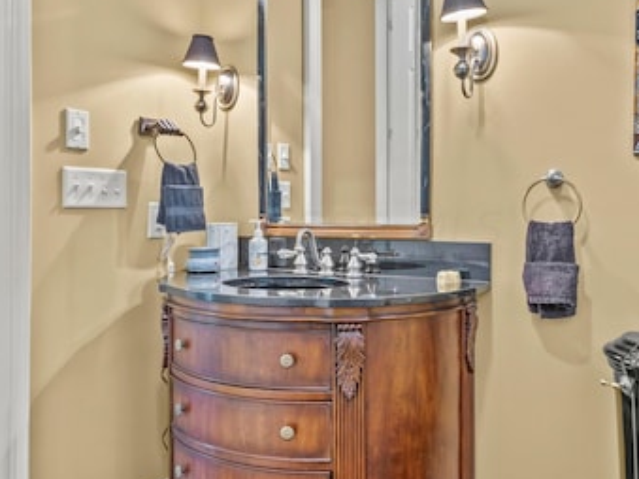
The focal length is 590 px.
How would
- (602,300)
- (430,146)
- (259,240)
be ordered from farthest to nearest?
(259,240) → (430,146) → (602,300)

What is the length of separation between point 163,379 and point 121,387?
14cm

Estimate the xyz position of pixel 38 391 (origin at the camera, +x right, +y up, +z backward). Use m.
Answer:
(-0.82, -0.44, -1.84)

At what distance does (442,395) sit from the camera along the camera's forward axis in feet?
5.23

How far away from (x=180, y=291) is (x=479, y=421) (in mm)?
959

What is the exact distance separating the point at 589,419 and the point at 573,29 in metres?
1.09

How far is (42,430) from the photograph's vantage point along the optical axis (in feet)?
6.05

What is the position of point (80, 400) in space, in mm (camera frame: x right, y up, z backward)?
(-742, -505, -1951)

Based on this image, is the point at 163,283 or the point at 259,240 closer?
the point at 163,283

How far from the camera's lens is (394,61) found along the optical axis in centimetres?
192

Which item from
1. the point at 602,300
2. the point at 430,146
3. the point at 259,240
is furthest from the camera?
the point at 259,240

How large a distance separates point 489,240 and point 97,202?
125 cm

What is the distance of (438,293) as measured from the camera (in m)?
1.55

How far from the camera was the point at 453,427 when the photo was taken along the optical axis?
1.64 meters

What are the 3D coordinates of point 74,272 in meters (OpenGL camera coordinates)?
(-0.75, -0.10, -1.92)

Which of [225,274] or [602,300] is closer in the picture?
[602,300]

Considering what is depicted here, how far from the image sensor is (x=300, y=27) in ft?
7.04

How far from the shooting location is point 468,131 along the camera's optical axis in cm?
177

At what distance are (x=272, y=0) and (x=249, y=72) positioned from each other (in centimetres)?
27

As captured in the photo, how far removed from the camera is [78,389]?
1945 millimetres

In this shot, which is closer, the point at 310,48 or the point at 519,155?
the point at 519,155

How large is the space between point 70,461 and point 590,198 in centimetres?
174

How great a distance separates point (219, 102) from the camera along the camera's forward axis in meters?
2.33
